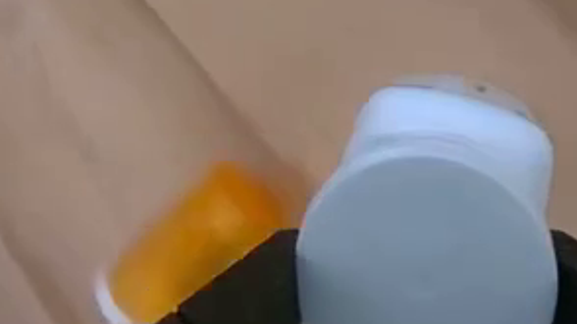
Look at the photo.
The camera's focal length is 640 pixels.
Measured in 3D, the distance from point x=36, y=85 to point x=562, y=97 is 25 cm.
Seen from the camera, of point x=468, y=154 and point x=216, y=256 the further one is point x=216, y=256.
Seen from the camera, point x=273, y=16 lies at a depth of 28 cm.
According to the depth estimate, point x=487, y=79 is 23 cm from the camera.
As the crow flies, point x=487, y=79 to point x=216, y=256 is 12 cm.
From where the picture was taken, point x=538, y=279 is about 9 cm away.
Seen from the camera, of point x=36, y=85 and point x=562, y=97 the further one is point x=36, y=85.
